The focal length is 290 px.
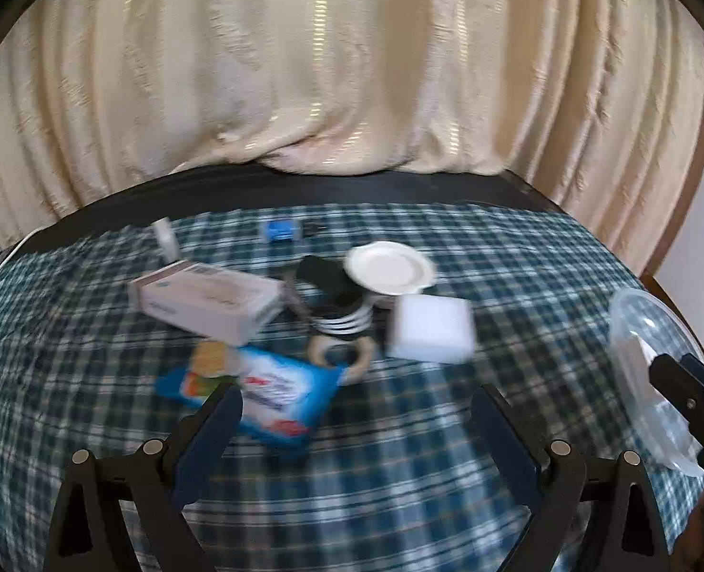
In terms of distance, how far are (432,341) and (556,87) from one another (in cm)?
57.9

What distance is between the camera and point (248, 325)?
0.159 meters

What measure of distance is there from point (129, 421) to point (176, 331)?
7.5cm

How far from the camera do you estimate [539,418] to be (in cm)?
15.0

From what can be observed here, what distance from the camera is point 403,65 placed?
1.015 feet

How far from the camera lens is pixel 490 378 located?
6.86 inches

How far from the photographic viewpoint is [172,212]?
0.312 m

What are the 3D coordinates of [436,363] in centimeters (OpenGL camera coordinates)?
(5.5, -5.0, -18.2)

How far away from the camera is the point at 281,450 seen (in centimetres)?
13.4

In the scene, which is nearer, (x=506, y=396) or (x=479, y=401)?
(x=479, y=401)

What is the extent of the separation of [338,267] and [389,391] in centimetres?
9.3

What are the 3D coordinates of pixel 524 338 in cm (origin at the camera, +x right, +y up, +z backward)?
(13.5, -4.0, -20.1)

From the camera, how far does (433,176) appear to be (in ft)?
1.412

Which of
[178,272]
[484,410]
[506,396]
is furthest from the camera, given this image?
[178,272]

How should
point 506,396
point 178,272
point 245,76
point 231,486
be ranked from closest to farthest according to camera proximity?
1. point 231,486
2. point 506,396
3. point 178,272
4. point 245,76

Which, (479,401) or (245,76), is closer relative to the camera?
(479,401)

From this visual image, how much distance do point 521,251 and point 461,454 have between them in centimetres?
24.4

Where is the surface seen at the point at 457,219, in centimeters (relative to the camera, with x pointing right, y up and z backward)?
(12.5, 8.0, -32.9)

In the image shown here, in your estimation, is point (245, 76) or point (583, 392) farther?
point (245, 76)

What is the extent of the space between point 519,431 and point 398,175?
404mm

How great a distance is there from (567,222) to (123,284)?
1.983 ft

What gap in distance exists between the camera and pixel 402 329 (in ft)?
0.559

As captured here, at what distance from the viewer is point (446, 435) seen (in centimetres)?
14.5
